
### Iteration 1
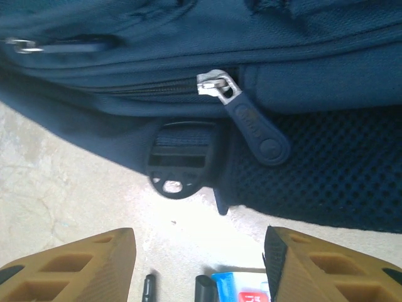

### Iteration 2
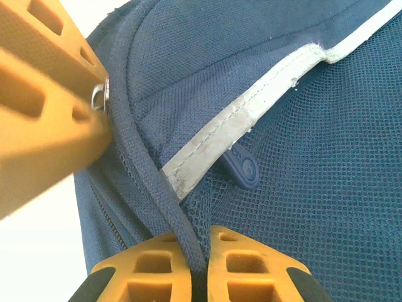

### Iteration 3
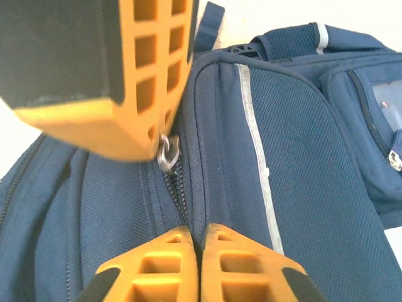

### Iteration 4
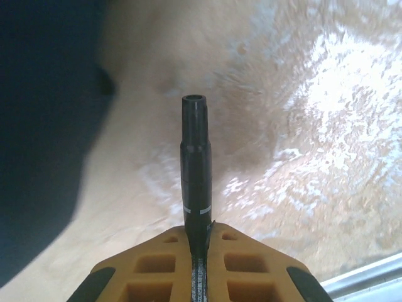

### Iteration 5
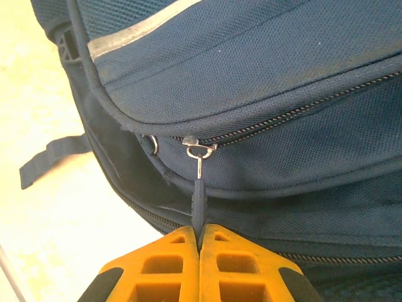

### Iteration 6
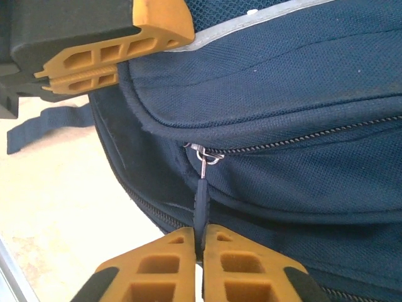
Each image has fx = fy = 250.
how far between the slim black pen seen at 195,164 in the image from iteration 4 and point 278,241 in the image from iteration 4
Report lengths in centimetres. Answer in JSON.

{"estimate_cm": 7.6}

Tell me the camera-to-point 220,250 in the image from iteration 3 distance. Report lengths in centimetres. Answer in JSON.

{"estimate_cm": 7.3}

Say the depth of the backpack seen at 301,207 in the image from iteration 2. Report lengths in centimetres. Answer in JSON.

{"estimate_cm": 12.1}

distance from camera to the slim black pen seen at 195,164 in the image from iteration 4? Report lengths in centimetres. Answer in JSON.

{"estimate_cm": 7.7}

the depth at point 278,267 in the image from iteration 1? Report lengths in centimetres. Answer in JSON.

{"estimate_cm": 8.0}

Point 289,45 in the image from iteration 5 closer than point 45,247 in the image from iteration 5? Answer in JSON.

{"estimate": true}

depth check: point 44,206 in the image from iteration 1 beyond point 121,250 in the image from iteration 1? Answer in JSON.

{"estimate": true}

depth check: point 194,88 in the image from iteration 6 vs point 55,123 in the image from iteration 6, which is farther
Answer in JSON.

{"estimate": "point 55,123 in the image from iteration 6"}

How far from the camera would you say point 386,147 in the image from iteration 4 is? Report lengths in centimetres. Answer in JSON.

{"estimate_cm": 9.3}

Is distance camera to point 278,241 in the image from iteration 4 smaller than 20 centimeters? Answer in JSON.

{"estimate": true}

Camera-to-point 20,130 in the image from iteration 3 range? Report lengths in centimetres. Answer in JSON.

{"estimate_cm": 20.3}

